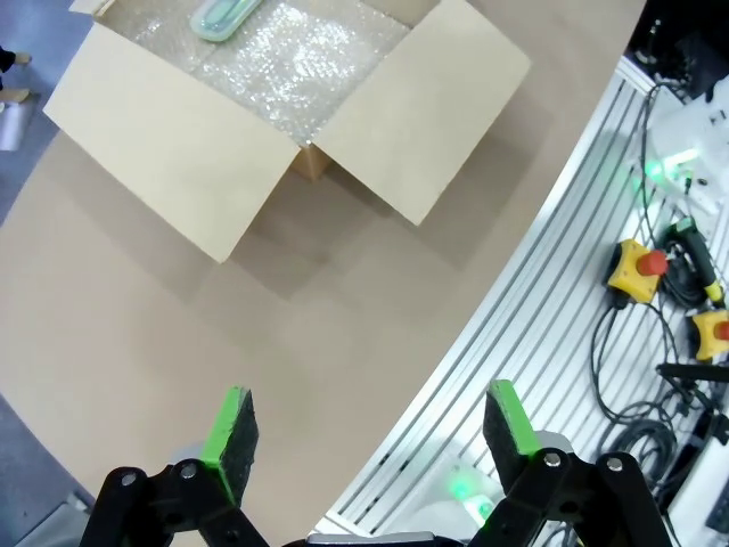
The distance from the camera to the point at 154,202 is 35.9 centimetres.
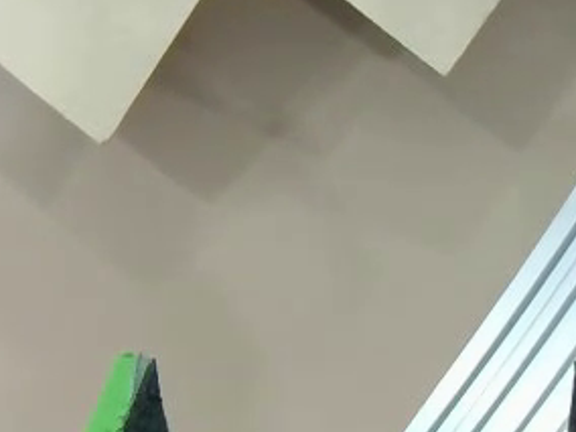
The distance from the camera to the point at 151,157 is 44.6 centimetres.
